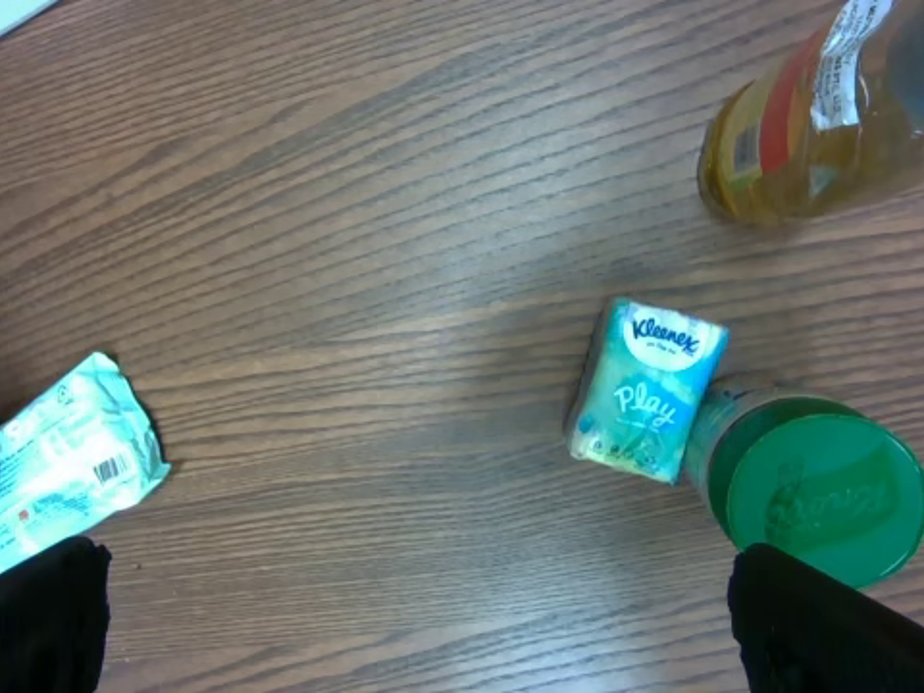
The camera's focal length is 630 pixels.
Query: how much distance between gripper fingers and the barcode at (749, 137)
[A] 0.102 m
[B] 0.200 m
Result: B
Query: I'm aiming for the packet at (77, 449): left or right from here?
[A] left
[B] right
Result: A
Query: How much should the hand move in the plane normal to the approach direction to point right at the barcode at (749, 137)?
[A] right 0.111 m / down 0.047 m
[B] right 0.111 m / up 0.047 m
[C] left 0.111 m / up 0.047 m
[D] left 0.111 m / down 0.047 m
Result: B
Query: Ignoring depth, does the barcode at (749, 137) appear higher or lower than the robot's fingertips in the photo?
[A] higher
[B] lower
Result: A
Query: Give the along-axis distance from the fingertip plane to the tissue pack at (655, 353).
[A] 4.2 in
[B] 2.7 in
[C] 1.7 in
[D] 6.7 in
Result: D
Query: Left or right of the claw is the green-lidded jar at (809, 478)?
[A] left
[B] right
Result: B
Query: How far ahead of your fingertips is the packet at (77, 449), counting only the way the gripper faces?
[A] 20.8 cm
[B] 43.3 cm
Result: A
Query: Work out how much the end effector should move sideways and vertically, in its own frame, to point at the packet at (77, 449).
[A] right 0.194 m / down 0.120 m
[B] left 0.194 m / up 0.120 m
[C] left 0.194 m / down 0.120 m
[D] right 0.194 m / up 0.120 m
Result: C
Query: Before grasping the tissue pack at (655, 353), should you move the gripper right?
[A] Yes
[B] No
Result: A
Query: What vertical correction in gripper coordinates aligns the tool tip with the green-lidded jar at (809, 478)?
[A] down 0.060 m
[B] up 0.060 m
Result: A
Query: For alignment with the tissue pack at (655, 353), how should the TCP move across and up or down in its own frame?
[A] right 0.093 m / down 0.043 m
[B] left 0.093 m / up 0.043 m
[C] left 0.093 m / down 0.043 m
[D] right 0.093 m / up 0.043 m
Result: A
